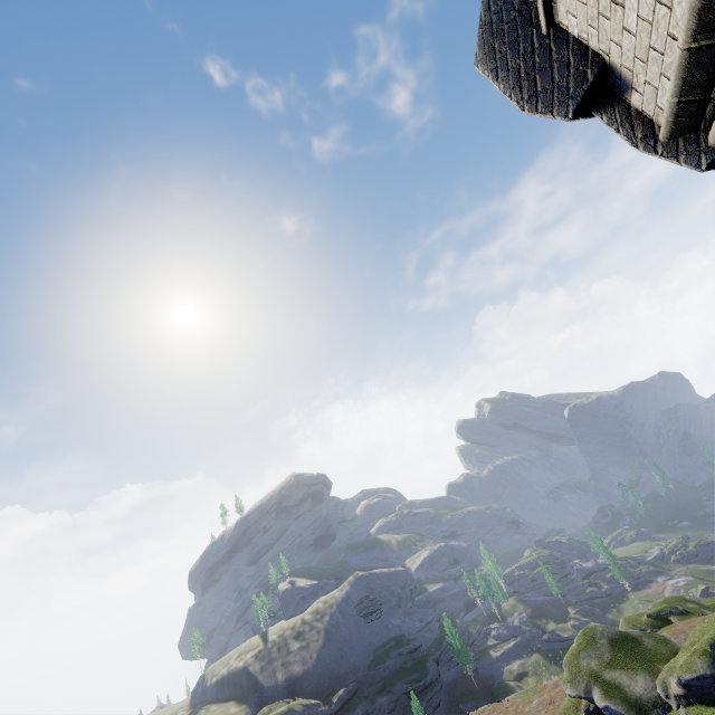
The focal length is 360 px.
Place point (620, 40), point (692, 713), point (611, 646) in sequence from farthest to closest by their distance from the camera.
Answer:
point (611, 646), point (692, 713), point (620, 40)

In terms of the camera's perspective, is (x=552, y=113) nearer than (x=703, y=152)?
No

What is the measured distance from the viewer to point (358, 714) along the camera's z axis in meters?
72.9

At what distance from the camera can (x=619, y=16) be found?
2887mm

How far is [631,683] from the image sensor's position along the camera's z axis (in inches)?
1061

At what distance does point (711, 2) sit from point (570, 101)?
5.53ft

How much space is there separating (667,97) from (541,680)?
111 metres

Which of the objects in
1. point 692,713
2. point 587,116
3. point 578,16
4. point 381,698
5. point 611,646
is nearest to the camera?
point 578,16

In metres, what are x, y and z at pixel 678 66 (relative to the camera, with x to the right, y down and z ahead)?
(2.35, -2.13, 2.62)

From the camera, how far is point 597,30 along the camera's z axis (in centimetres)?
322

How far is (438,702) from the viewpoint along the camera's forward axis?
78938 mm

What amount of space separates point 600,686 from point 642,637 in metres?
5.83

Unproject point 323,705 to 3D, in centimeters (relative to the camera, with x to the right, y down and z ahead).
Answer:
(-707, 7216, 7412)

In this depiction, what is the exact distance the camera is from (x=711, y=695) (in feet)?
76.5

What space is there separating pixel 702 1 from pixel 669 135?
1.30m

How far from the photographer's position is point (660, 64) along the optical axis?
2.85 meters

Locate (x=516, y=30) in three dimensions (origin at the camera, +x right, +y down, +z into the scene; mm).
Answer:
(1814, -3724, 4074)

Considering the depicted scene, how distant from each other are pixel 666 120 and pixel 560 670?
110438mm

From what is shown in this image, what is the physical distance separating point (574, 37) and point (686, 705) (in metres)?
39.1

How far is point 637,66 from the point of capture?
3.09 metres

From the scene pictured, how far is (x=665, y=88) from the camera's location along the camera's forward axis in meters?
2.98

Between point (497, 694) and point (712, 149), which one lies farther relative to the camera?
point (497, 694)
